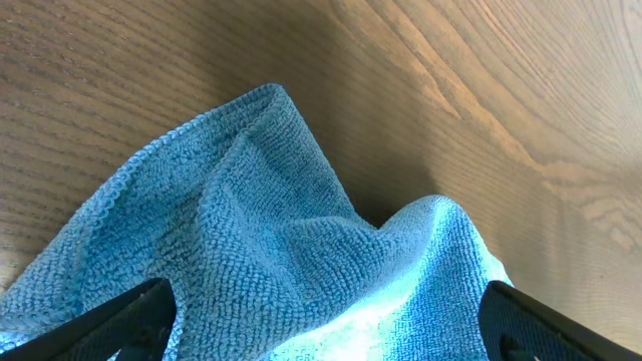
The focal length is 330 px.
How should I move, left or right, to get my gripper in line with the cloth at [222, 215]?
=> Left
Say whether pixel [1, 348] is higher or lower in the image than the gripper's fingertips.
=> Lower
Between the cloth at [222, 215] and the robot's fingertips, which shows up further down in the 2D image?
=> The robot's fingertips
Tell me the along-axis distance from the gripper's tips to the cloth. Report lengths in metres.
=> 0.027 m
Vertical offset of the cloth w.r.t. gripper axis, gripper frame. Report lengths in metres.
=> 0.011 m up
